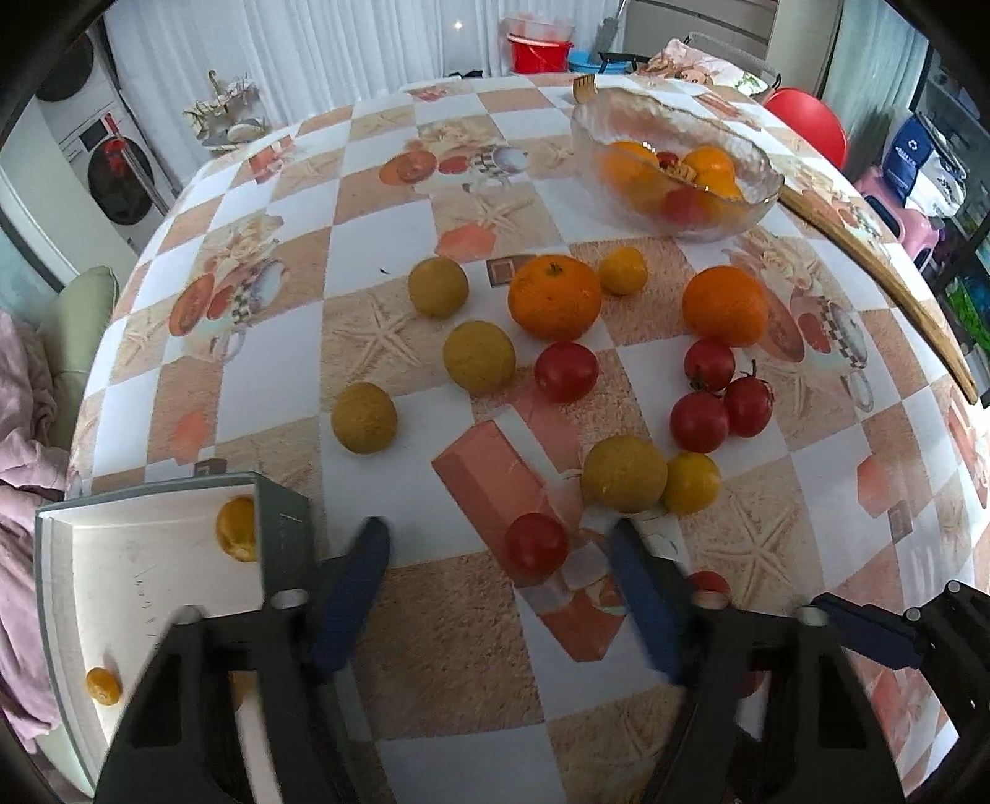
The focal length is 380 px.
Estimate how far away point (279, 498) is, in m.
0.109
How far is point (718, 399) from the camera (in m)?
0.123
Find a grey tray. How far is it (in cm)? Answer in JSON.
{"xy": [282, 532], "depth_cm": 10.5}
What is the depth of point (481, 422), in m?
0.144
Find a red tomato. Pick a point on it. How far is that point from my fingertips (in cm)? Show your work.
Where the fingertips would meet: at (497, 521), depth ≈ 13.1 cm
Red tomato: at (536, 549), depth ≈ 11.1 cm
Forward = object depth - fingertip depth = 11.1 - 13.1 = -2.0 cm
Right of the fingertips ≈ 1.2 cm
Down from the fingertips ≈ 0.4 cm
Distance = √(forward² + right² + down²) = √((-2.0)² + 1.2² + 0.4²) = 2.4 cm
